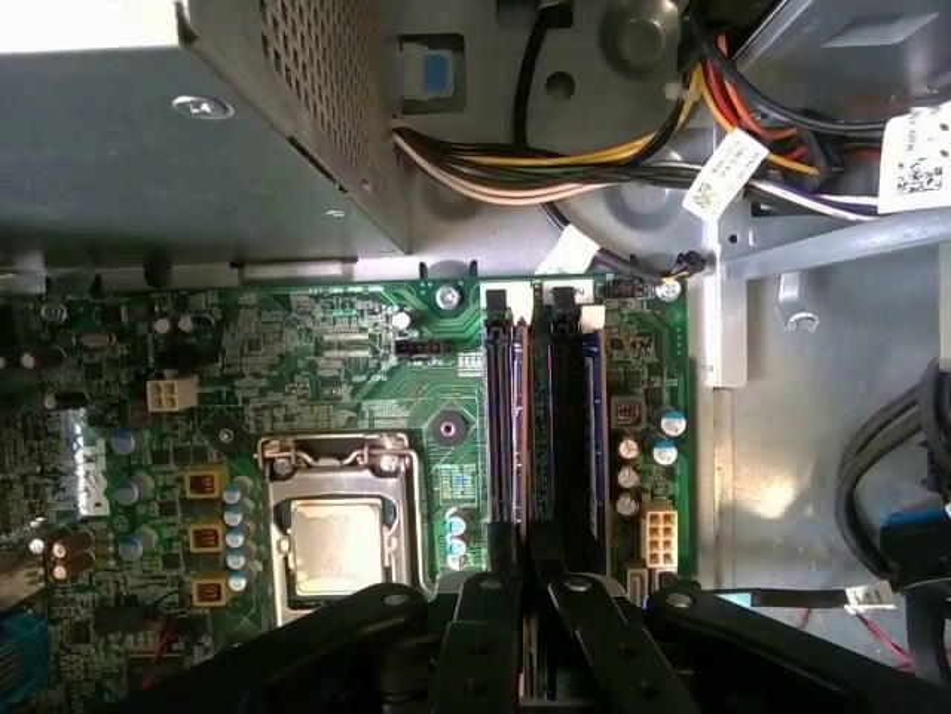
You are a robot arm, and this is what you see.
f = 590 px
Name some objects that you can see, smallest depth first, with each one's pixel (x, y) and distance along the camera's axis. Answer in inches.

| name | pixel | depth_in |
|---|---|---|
| colored wire bundle | [722, 100] | 6.1 |
| black cable | [470, 148] | 7.2 |
| black cable | [660, 139] | 7.2 |
| colored wire bundle | [497, 159] | 7.3 |
| colored wire bundle | [510, 186] | 7.4 |
| black cable | [758, 597] | 7.4 |
| black cable | [609, 261] | 7.5 |
| green motherboard | [192, 470] | 7.6 |
| black cable | [522, 92] | 7.8 |
| black cable | [907, 400] | 7.8 |
| black cable | [853, 533] | 8.1 |

